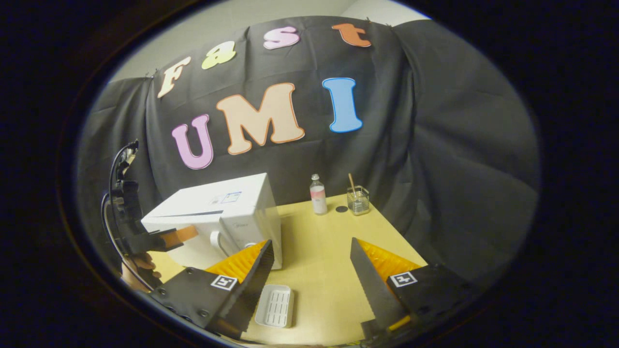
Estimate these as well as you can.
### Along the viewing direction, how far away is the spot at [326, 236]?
The estimated depth of the spot at [326, 236] from the camera is 20.2 inches.

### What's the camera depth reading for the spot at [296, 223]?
Seen from the camera, the spot at [296, 223] lies at a depth of 24.4 inches.

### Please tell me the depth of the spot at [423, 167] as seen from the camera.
From the look of it, the spot at [423, 167] is 26.2 inches from the camera.

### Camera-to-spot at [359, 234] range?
In this image, the depth of the spot at [359, 234] is roughly 19.4 inches.

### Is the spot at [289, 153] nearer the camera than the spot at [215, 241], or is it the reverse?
In the depth comparison of the spot at [289, 153] and the spot at [215, 241], the closer one is the spot at [215, 241].

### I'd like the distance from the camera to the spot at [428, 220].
The distance from the camera to the spot at [428, 220] is 27.4 inches.

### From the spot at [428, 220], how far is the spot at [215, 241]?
The straight-line distance between the spot at [428, 220] and the spot at [215, 241] is 40.3 inches.

